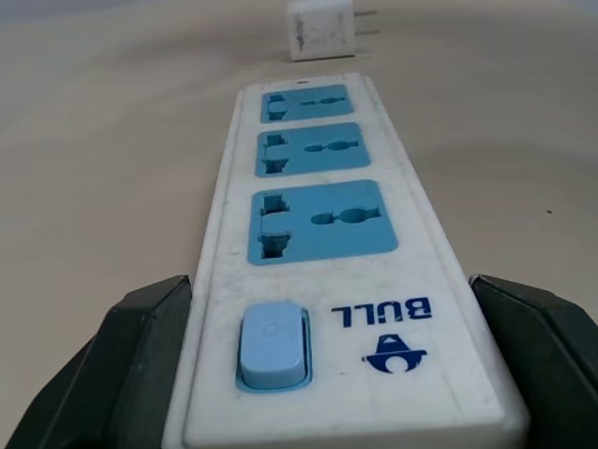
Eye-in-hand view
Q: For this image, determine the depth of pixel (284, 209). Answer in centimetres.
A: I'd estimate 13.5 centimetres.
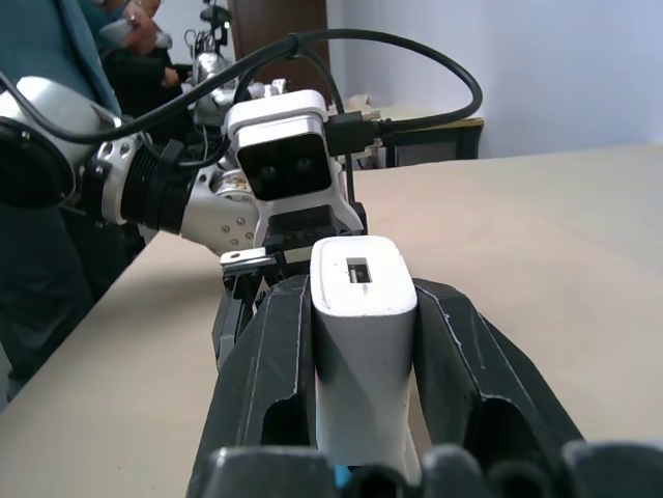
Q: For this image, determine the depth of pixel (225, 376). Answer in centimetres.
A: I'd estimate 6.3 centimetres.
